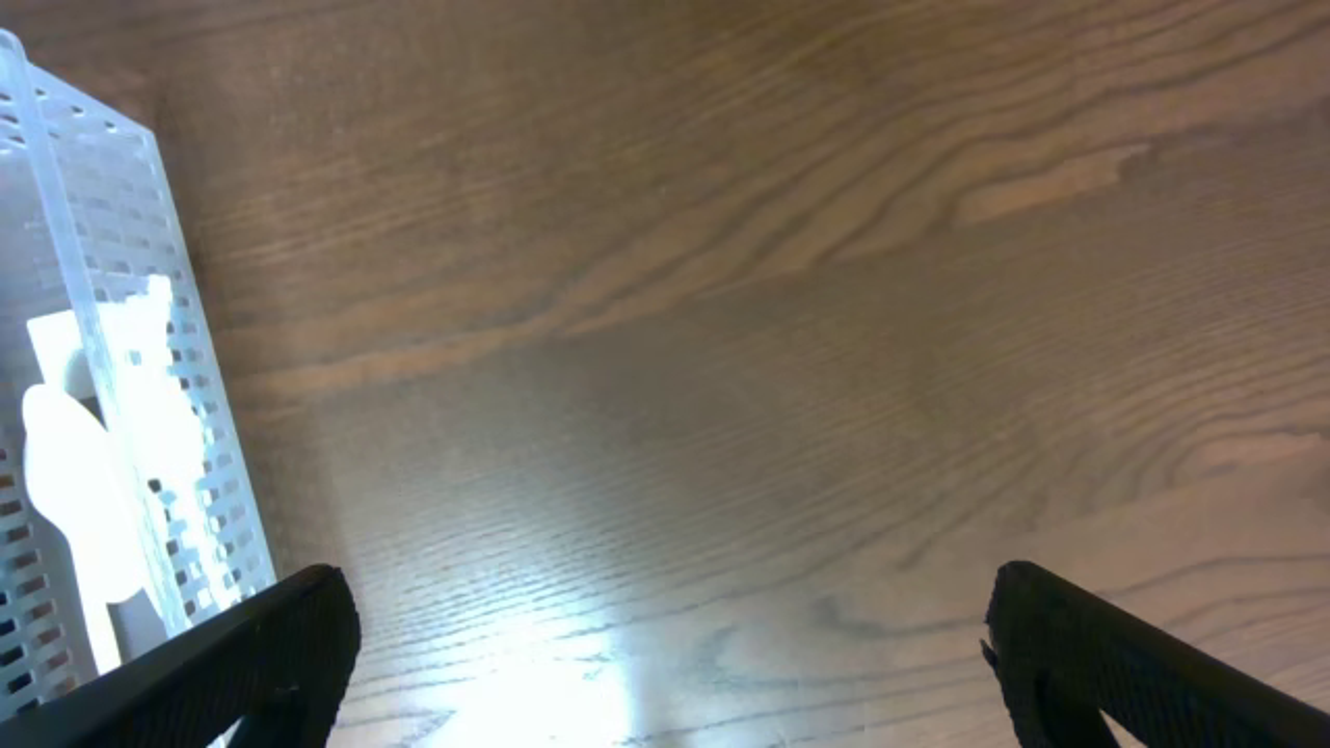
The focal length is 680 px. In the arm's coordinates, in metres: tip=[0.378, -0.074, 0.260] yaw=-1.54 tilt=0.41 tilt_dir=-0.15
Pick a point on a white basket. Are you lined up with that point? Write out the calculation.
White basket: at (94, 260)
Going straight down, the gripper lands at: (623, 423)
Error right in the picture ≈ -0.222 m
Error up in the picture ≈ 0.076 m
Picture right, in the arm's axes = (cos(yaw), sin(yaw)) = (cos(-1.54), sin(-1.54)) = (0.031, -1.000)
Picture up, in the arm's axes = (-sin(yaw), cos(yaw)) = (1.000, 0.031)
Move = error right × picture right + error up × picture up = -0.222 × (0.031, -1.000) + 0.076 × (1.000, 0.031) = (0.069, 0.224) m
Target = tip + move = (0.378, -0.074) + (0.069, 0.224) = (0.447, 0.150) m
Distance to move = √(0.069² + 0.224²) = 0.234 m
Lined up (within 0.02 m)? 0.234 ≥ 0.02, so no
